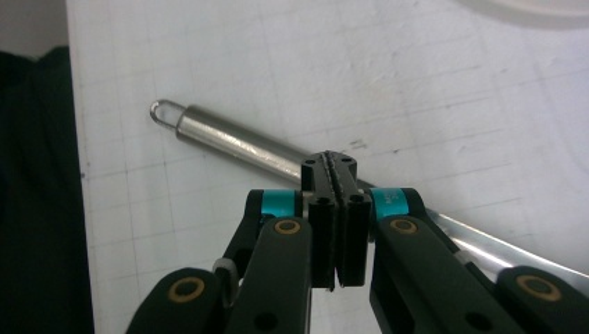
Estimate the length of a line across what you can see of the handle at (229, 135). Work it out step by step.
Real span ≈ 1.6 cm
Edge pixels: (223, 151), (234, 124)
Span in pixels = √((234 - 223)² + (151 - 124)²) = 29 px
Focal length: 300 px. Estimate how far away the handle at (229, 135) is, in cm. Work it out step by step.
Depth = focal length × real span / span in pixels = 300 × 1.6 / 29 = 16.6 cm
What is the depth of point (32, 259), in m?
0.175
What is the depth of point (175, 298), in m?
0.052
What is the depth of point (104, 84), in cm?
18.3
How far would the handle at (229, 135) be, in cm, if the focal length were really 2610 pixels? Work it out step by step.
Depth = focal length × real span / span in pixels = 2610 × 1.6 / 29 = 144.0 cm
